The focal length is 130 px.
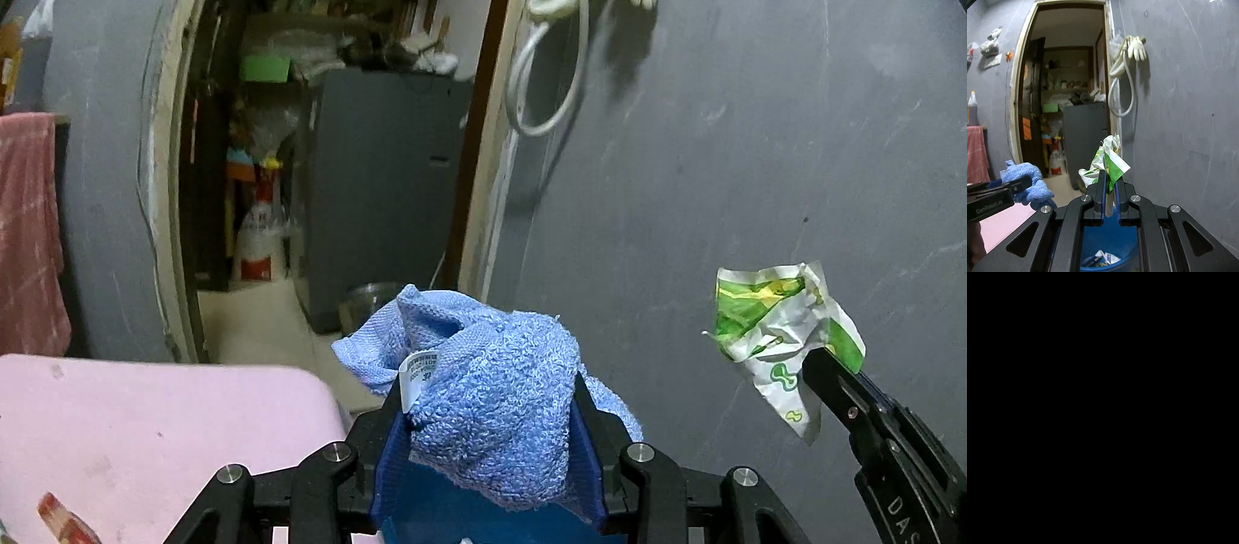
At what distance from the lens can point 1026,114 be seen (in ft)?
4.623

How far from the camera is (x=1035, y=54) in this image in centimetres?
134.6

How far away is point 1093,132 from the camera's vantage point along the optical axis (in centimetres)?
121.4

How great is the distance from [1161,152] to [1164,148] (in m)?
0.032

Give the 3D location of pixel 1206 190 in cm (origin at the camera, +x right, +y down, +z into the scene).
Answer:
(37.2, 19.5, 32.0)

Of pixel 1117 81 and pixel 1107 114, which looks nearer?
pixel 1117 81

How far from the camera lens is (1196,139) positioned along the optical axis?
0.381 meters

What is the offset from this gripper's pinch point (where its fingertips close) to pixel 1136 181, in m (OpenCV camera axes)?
(0.235, 0.292, 0.750)

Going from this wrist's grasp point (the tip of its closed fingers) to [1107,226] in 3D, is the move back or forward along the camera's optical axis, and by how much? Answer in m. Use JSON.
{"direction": "forward", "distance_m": 0.228}

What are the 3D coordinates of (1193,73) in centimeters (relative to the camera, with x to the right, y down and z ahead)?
(33.1, -23.6, 34.4)

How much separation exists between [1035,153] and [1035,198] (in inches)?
60.11

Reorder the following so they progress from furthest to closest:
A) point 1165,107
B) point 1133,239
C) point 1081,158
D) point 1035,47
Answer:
point 1035,47, point 1081,158, point 1165,107, point 1133,239

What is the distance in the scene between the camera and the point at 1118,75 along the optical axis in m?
0.721

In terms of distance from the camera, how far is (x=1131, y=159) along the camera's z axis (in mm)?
907

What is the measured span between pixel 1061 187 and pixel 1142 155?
0.991 m

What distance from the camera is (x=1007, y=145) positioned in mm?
685

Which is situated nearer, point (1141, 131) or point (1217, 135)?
point (1217, 135)

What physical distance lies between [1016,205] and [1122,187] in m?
0.351

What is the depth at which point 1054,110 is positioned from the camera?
1.796 metres

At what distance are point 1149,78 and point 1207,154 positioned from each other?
19.67 inches

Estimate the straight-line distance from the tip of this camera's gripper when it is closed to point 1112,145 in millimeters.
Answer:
30

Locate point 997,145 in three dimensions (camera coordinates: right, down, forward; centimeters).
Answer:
(-72.0, 5.4, 65.5)

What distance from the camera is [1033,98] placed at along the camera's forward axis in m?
1.430

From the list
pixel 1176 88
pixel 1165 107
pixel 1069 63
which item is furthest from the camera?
pixel 1069 63

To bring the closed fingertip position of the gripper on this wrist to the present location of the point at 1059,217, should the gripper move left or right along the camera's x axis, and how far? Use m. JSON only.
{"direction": "left", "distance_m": 0.033}

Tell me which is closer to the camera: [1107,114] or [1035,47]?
[1107,114]

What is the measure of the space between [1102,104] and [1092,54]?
1.295m
